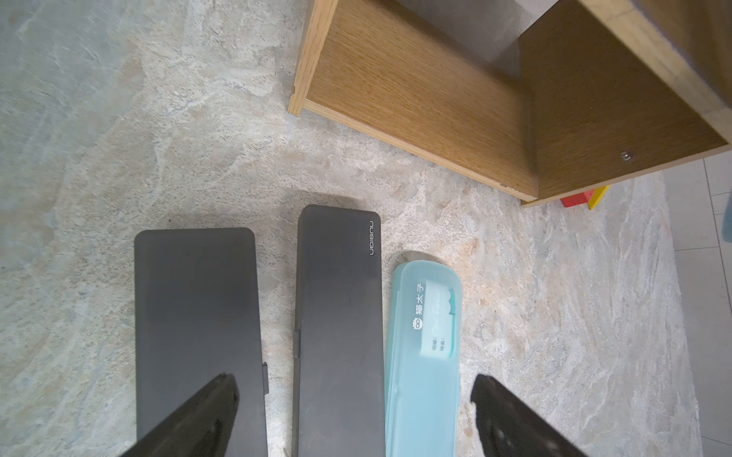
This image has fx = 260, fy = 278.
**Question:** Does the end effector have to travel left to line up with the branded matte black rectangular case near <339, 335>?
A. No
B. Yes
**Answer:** B.

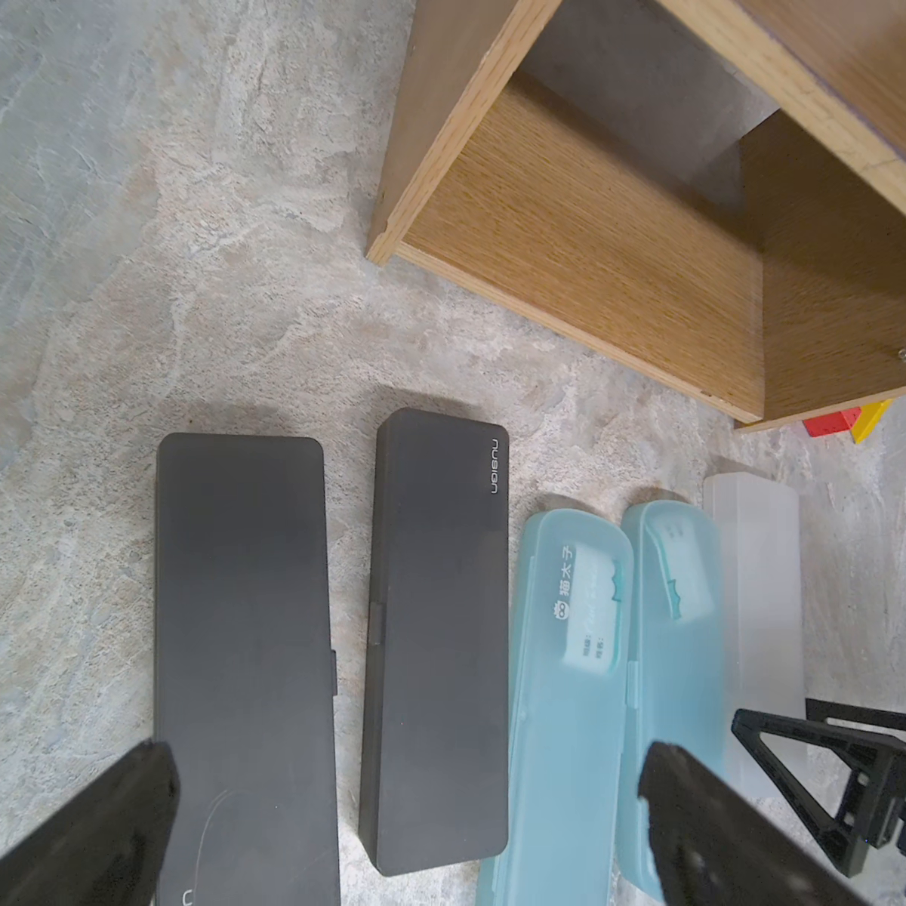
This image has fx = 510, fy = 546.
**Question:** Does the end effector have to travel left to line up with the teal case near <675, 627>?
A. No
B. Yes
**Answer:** A.

